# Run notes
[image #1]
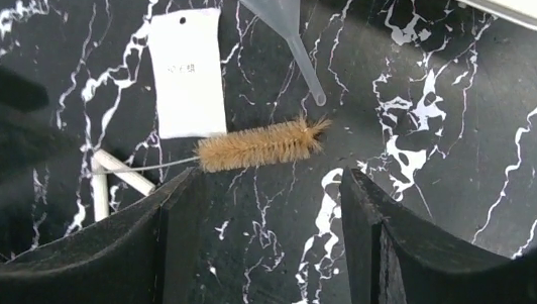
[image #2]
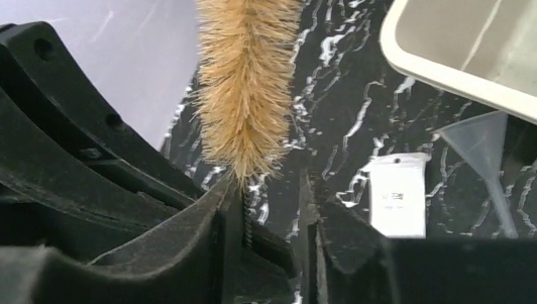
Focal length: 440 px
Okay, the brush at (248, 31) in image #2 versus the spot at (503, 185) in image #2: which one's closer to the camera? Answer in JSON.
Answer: {"estimate": "brush at (248, 31) in image #2"}
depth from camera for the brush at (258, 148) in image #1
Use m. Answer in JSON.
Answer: {"estimate_m": 0.304}
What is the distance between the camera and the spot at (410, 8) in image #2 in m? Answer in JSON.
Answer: {"estimate_m": 0.298}
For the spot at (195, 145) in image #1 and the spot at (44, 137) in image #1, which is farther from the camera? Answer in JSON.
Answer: {"estimate": "spot at (195, 145) in image #1"}
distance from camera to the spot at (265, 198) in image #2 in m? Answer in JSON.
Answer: {"estimate_m": 0.551}
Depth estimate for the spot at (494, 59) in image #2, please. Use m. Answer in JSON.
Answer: {"estimate_m": 0.374}
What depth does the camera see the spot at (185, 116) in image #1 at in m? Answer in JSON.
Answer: {"estimate_m": 0.338}
